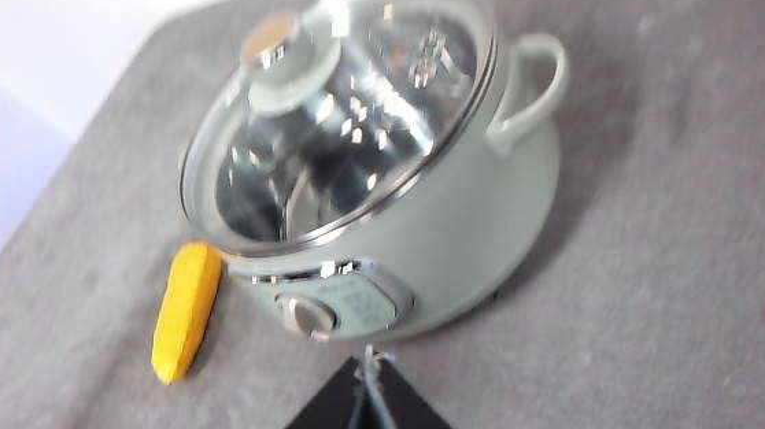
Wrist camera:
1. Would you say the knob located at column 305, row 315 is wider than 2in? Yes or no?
no
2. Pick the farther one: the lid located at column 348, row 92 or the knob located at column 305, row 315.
the lid
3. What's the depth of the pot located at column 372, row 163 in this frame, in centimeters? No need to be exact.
51cm
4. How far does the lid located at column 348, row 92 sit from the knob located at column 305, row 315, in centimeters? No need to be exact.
20cm
